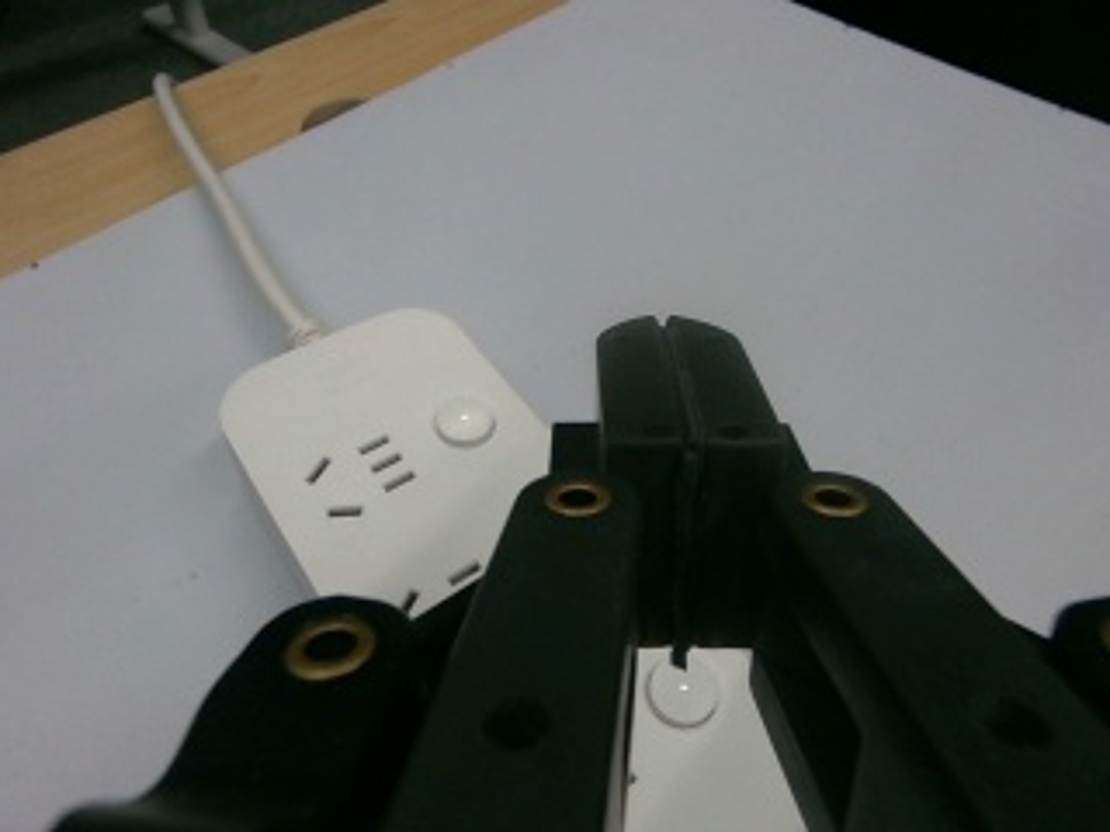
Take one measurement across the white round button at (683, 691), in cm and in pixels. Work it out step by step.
True span ≈ 1.4 cm
Opposite edges: (650, 696), (716, 688)
Span in the image = √((716 − 650)² + (696 − 688)²) = 66 px
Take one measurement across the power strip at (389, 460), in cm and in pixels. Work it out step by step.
True span ≈ 6.6 cm
Opposite edges: (275, 526), (510, 392)
Span in the image = √((510 − 275)² + (526 − 392)²) = 271 px
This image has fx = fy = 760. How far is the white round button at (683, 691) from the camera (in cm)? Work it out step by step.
Distance = focal length × true span ÷ span in the image = 760 × 1.4 ÷ 66 = 16.1 cm
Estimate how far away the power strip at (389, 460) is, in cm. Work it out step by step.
Distance = focal length × true span ÷ span in the image = 760 × 6.6 ÷ 271 = 18.5 cm
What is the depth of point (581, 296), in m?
0.272
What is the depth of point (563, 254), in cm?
28.5
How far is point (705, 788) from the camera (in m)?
0.146
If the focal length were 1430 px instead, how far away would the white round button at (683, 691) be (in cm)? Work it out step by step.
Distance = focal length × true span ÷ span in the image = 1430 × 1.4 ÷ 66 = 30.3 cm
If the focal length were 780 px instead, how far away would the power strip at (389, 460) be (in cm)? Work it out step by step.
Distance = focal length × true span ÷ span in the image = 780 × 6.6 ÷ 271 = 19.0 cm
